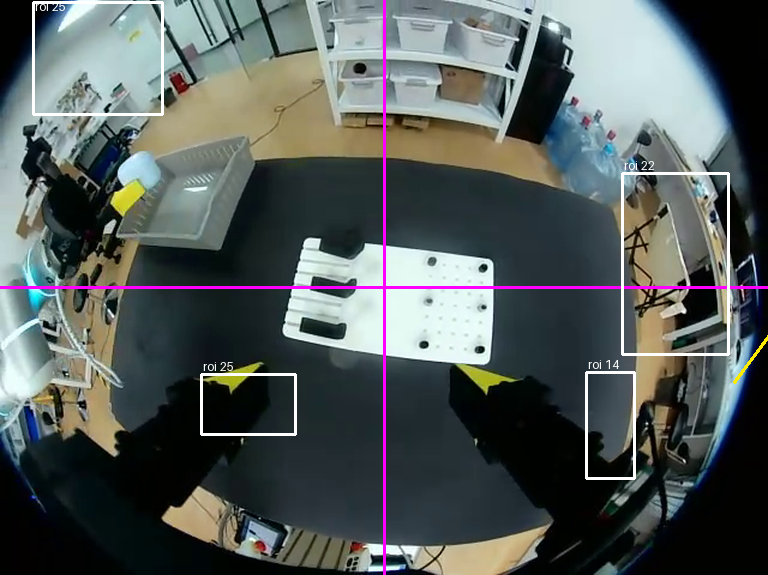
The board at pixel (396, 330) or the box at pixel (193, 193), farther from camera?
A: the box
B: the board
A
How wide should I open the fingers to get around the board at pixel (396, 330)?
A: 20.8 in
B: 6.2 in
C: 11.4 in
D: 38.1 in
B
